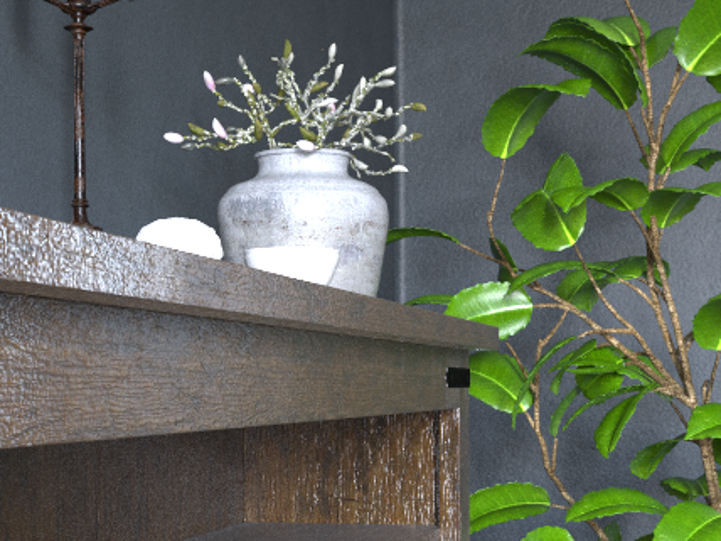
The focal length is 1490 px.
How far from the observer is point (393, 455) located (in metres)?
2.45

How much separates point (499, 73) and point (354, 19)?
511 mm

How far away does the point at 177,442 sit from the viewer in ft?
7.25

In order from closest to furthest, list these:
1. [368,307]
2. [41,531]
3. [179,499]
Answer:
[368,307] < [41,531] < [179,499]

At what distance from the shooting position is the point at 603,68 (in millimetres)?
2726

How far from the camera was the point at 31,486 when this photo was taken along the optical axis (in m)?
1.75

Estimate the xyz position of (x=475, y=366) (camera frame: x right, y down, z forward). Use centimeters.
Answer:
(23, 20, 302)

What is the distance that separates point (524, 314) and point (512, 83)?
4.10 ft

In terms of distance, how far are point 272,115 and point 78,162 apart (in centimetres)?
120

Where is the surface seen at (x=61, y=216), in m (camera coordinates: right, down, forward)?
(-0.39, -0.07, 1.96)

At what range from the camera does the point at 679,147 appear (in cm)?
264

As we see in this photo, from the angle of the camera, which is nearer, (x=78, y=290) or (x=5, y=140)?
(x=78, y=290)

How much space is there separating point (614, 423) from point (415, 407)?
64 cm

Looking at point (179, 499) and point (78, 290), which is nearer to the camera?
point (78, 290)

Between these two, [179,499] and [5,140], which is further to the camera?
[179,499]

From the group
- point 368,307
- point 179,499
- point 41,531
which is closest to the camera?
point 368,307

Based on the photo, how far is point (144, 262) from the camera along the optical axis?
991 millimetres

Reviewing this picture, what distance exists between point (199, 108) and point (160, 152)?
0.65 feet

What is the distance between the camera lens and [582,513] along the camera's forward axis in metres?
2.67

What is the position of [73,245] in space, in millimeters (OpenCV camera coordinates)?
(-169, -14, 886)

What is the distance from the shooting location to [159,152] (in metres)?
2.30

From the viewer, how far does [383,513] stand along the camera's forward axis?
2.44 metres

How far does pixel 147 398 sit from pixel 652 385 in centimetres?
165
